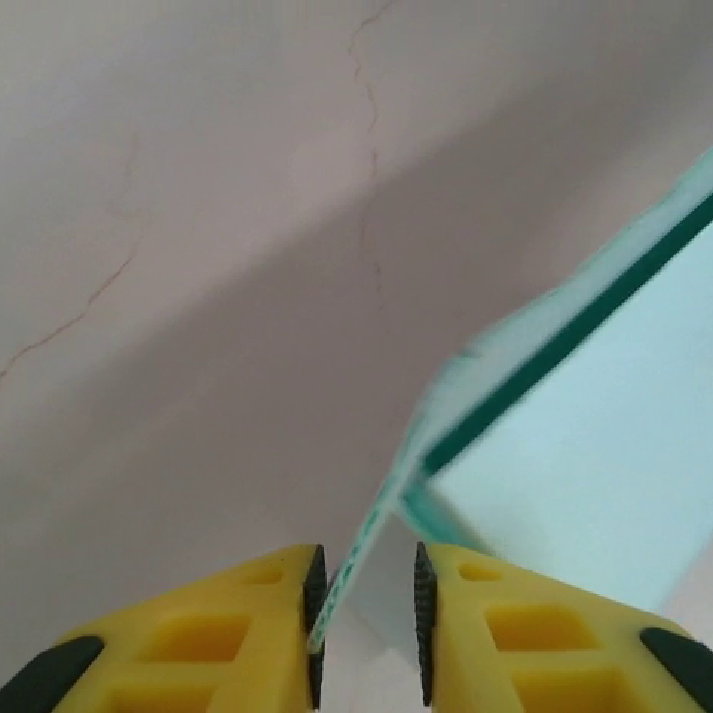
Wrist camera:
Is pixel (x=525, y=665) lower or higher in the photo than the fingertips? lower
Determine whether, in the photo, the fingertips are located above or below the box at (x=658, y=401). below
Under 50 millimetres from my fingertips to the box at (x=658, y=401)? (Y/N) N
